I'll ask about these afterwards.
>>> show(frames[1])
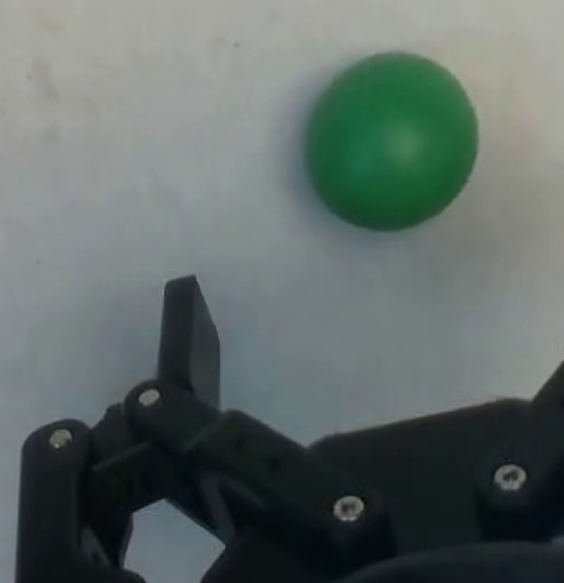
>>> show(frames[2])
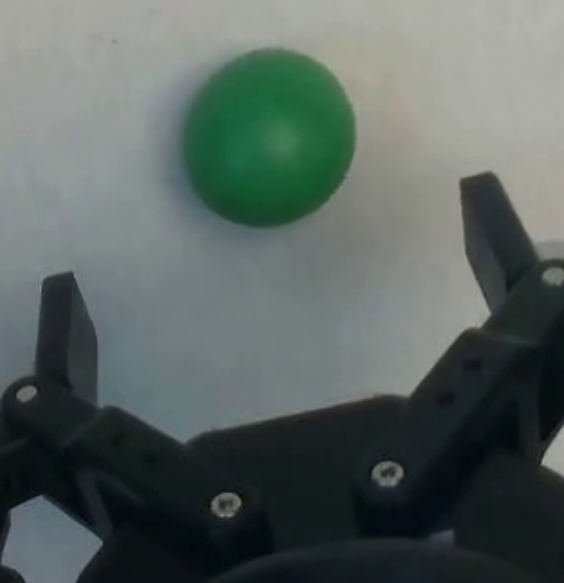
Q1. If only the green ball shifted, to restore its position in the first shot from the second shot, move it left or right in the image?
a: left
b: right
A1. b: right

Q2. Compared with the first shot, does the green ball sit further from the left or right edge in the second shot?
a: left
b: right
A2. b: right

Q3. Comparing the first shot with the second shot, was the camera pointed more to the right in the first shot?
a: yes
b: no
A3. b: no

